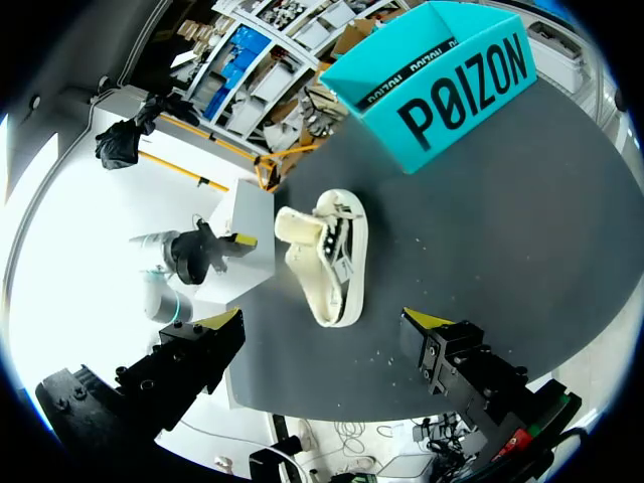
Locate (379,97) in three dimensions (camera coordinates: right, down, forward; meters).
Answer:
(0.146, -0.370, 0.450)

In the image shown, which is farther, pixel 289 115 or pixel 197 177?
pixel 289 115

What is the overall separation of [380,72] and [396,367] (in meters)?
0.620

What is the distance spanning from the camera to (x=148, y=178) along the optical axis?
1.455 meters

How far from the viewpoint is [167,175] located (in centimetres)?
163.9

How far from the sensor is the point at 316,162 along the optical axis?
57.8 centimetres

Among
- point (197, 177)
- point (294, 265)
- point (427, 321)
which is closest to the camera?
point (427, 321)

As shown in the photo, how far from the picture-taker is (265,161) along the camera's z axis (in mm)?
2291

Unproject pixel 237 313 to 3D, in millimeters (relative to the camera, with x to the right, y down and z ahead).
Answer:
(-47, 41, 106)

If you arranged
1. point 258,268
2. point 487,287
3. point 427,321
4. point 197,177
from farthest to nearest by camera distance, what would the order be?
1. point 197,177
2. point 258,268
3. point 487,287
4. point 427,321

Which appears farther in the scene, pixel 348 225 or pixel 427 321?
pixel 348 225

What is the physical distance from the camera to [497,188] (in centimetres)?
22.7

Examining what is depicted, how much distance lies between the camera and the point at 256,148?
2.354 m

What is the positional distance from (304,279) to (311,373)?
0.205 metres

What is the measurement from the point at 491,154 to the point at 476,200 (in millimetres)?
90

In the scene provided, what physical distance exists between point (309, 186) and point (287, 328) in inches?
14.55

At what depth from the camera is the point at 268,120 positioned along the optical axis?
2.328 m

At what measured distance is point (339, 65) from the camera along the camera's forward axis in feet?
1.248

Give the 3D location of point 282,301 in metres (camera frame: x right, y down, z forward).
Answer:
(-0.102, 0.153, 0.502)

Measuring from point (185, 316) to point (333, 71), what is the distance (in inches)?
27.43

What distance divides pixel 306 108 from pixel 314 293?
1904mm

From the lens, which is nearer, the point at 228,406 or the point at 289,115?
the point at 228,406

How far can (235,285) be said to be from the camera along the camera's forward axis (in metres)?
0.597
